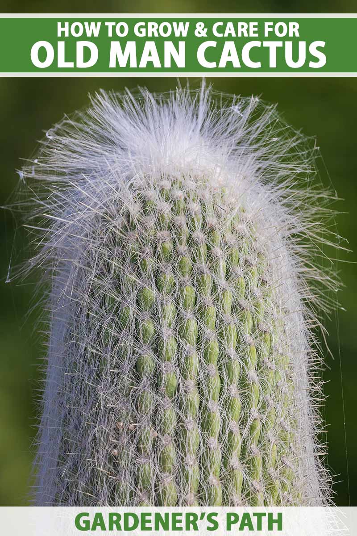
depth of the cactus crown seen at (179, 306)
Report lengths in millimeters. A rough figure will do. Leave out the unit.
393
Determine whether point (186, 362) is positioned at a distance of less than 200 mm from the camera. (yes/no)
No.
how far is it the cactus crown seen at (179, 306) to point (230, 250)
Report lengths in millimeters. A rough figure will do. Leave out the unit.
35
camera to point (52, 264) distance pls
Report lengths in millimeters. A rough figure will do. Leave out the unit.
452
